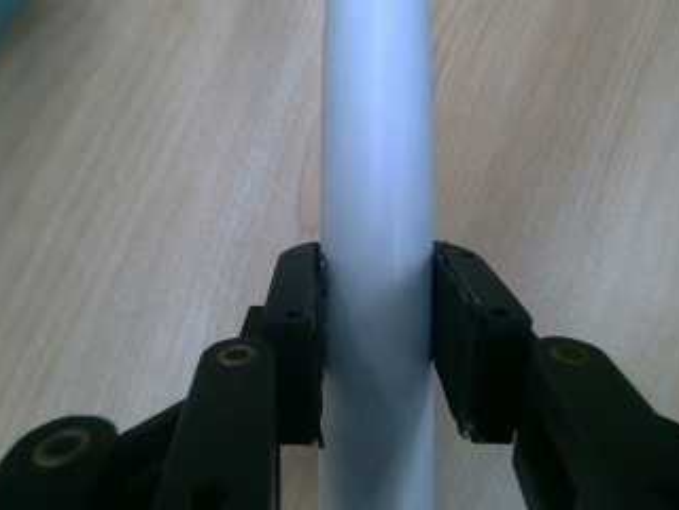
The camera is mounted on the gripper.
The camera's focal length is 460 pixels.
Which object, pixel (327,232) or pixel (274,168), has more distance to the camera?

pixel (274,168)

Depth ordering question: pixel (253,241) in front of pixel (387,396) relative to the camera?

nope

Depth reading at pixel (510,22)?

about 14.6 cm

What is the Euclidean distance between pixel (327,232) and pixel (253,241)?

about 4.6 cm

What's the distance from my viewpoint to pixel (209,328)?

about 13.3 cm

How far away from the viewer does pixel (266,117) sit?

about 13.8 cm

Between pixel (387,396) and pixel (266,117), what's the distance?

about 9.0 cm

